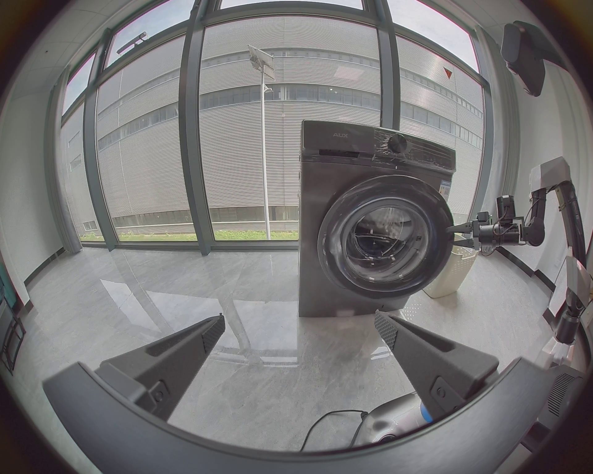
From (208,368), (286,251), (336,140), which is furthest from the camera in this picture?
(286,251)

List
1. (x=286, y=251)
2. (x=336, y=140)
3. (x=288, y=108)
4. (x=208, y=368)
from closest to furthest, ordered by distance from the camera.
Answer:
(x=336, y=140) → (x=208, y=368) → (x=288, y=108) → (x=286, y=251)

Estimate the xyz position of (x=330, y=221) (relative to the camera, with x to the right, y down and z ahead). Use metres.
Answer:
(0.111, -0.047, 0.503)

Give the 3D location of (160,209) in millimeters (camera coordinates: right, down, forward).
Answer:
(-1307, -262, 1242)

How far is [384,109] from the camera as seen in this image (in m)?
0.898

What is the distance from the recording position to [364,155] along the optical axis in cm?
41.6

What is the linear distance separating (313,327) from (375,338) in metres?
0.307

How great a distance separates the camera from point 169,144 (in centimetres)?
99.0

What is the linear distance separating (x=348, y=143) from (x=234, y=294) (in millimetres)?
946

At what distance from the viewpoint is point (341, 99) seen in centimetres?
91.4

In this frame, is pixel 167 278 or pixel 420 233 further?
pixel 167 278

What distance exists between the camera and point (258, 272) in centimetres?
109.7

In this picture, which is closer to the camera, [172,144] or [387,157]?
[387,157]

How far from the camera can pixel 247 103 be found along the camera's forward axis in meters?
0.918

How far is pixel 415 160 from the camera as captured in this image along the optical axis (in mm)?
409

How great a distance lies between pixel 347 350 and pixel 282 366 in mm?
289

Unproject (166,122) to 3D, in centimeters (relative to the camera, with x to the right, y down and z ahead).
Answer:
(-105.2, -92.8, 90.1)

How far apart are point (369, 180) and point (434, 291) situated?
889mm

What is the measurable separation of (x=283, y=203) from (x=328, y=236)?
32.48 inches

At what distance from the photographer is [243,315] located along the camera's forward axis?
0.762 meters

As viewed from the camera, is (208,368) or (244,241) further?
(244,241)

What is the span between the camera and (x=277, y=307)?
824mm

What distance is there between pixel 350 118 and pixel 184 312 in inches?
65.99
